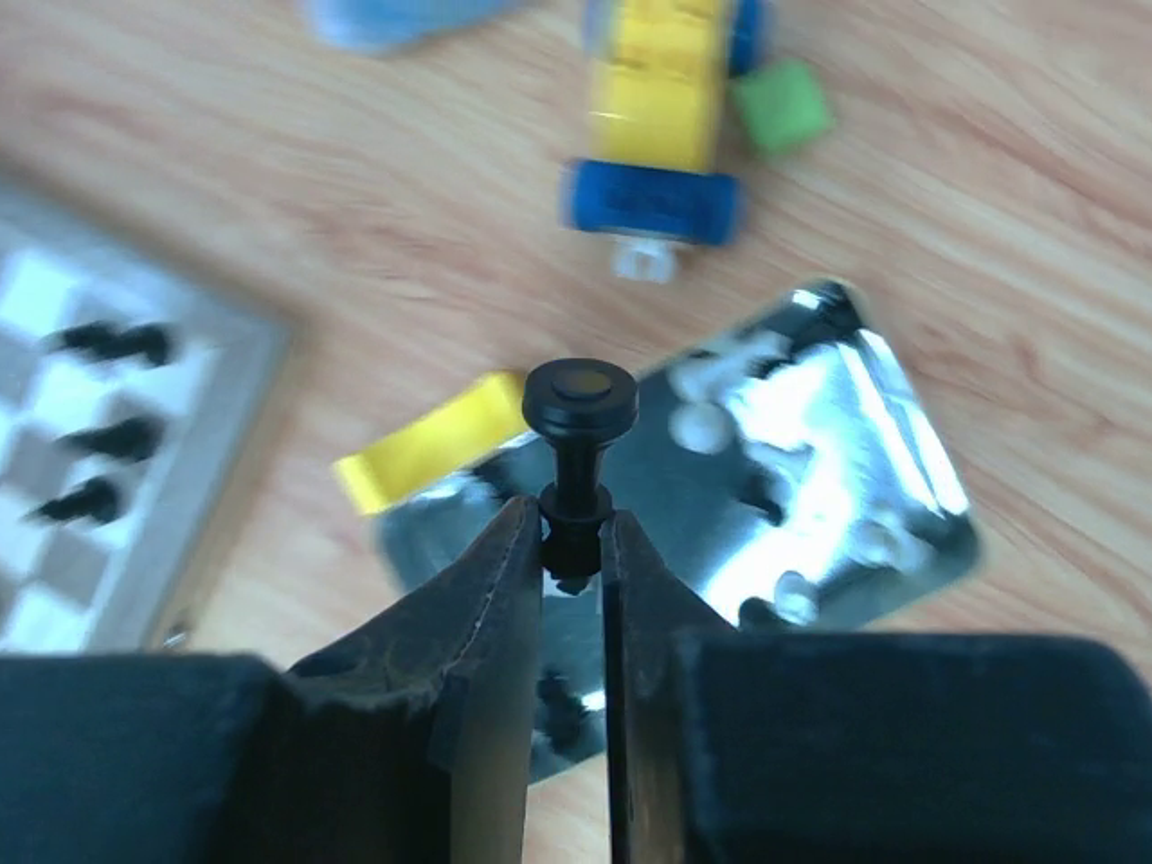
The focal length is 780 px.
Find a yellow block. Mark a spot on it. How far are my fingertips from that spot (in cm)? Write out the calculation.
Where the fingertips would meet: pixel (571, 521), depth ≈ 14.9 cm
Yellow block: pixel (459, 432), depth ≈ 31.0 cm
Ahead = object depth − fingertip depth = 31.0 − 14.9 = 16.1 cm
Right of the fingertips ≈ -5.1 cm
Down from the fingertips ≈ -1.6 cm
Total distance = √(ahead² + right² + down²) = √(16.1² + (-5.1)² + (-1.6)²) = 17.0 cm
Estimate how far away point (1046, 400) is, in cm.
29.7
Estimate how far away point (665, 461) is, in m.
0.310
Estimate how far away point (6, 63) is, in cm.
32.9
